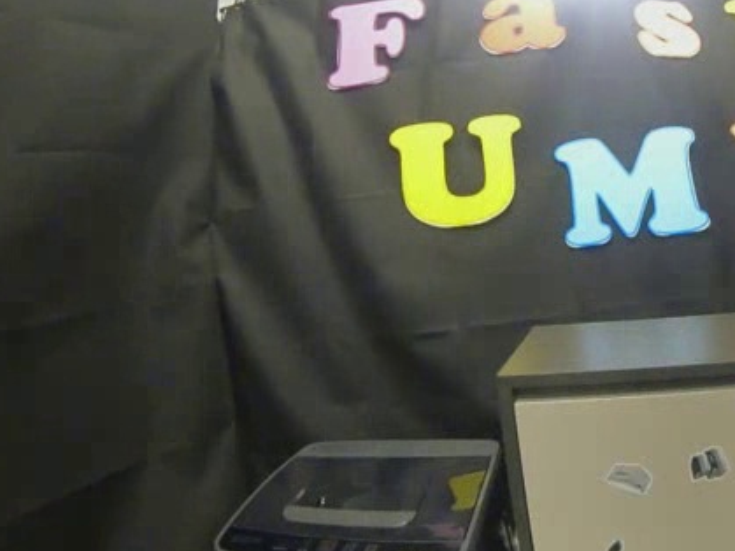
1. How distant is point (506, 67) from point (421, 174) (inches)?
~15.2 inches
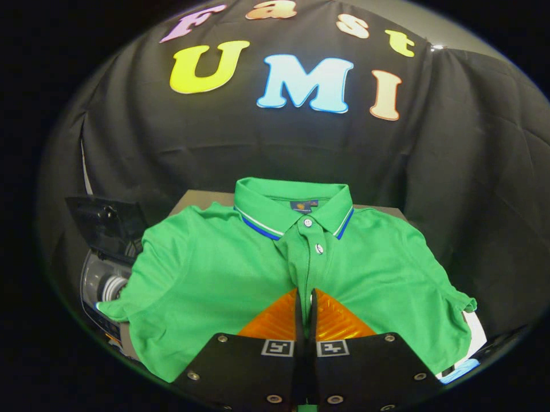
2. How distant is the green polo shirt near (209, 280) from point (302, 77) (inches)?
~29.9 inches
